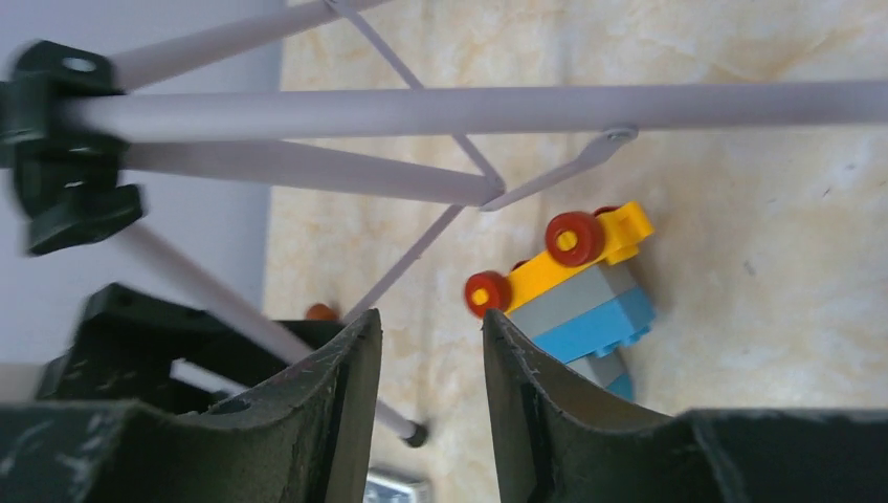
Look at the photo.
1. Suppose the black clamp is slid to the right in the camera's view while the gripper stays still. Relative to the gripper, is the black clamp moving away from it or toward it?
Toward it
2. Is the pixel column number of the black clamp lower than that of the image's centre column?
Yes
